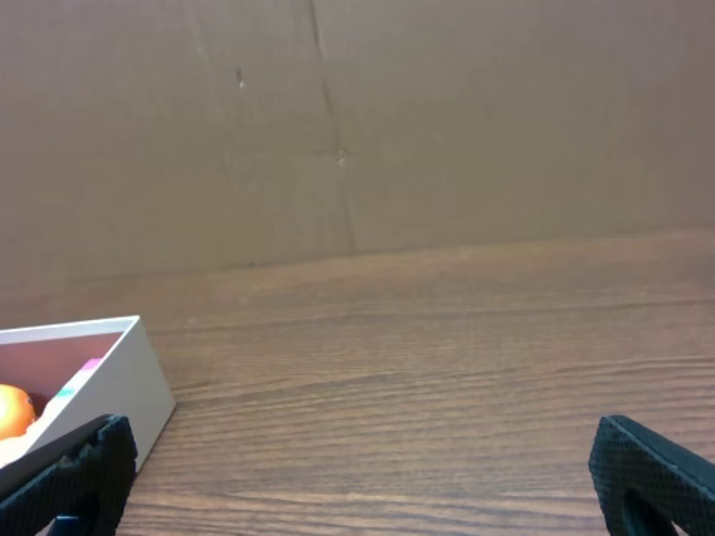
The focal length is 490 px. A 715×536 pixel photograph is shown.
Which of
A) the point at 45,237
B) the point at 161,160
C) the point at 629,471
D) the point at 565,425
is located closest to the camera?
the point at 629,471

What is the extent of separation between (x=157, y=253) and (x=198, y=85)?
0.247m

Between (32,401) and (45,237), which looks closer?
(32,401)

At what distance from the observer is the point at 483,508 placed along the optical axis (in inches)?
11.21

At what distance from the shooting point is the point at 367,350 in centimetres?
44.8

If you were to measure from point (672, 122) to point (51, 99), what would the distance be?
2.416 feet

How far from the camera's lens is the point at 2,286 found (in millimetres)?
748

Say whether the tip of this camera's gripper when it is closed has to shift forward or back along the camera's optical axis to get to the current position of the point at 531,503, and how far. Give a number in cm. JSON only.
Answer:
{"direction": "forward", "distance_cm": 18.8}

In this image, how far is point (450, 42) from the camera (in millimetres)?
518

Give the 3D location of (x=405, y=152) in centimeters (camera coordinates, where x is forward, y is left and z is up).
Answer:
(57.7, -5.8, 13.8)

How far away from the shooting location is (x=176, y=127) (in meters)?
0.597

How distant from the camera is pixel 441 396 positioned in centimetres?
37.7

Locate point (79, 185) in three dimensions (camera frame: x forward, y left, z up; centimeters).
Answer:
(65.0, 37.7, 11.2)

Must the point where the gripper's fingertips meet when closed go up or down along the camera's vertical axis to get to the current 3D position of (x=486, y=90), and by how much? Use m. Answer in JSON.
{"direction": "up", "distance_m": 0.232}

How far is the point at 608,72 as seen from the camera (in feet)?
1.677

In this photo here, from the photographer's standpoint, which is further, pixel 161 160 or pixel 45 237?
pixel 45 237

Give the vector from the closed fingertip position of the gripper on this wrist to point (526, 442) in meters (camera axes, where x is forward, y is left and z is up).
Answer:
(0.229, -0.114, -0.083)

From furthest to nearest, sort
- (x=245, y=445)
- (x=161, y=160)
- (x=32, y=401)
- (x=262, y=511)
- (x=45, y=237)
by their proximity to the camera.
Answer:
(x=45, y=237)
(x=161, y=160)
(x=32, y=401)
(x=245, y=445)
(x=262, y=511)

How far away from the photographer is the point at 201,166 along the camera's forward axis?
0.616m

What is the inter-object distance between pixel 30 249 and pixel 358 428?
2.022 feet

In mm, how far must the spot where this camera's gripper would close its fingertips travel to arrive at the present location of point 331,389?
318

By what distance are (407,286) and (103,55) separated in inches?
17.77

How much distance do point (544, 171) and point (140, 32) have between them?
0.496 m

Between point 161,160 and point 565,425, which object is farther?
point 161,160

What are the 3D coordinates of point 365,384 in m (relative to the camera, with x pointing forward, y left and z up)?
(0.404, -0.007, -0.098)

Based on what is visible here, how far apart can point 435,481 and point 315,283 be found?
1.051ft

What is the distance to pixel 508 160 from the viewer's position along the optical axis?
566mm
